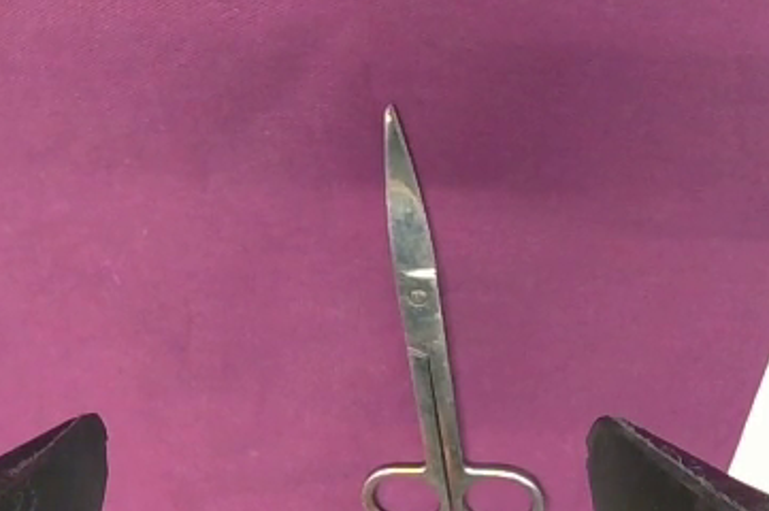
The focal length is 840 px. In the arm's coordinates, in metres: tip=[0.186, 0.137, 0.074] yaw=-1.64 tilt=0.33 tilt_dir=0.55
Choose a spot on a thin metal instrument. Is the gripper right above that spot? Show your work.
Thin metal instrument: pixel (444, 471)
Spot straight below the gripper: (400, 259)
Error right in the image ≈ 0.014 m
Error up in the image ≈ -0.070 m
Image right, in the arm's axes = (cos(yaw), sin(yaw)) = (cos(-1.64), sin(-1.64)) = (-0.069, -0.998)
Image up, in the arm's axes = (-sin(yaw), cos(yaw)) = (0.998, -0.069)
Move = error right × image right + error up × image up = 0.014 × (-0.069, -0.998) + (-0.070) × (0.998, -0.069) = (-0.071, -0.009) m
New position = tip + move = (0.186, 0.137) + (-0.071, -0.009) = (0.115, 0.128) m
Distance to move = √((-0.071)² + (-0.009)²) = 0.072 m
Lined up (within 0.02 m)? 0.072 ≥ 0.02, so no
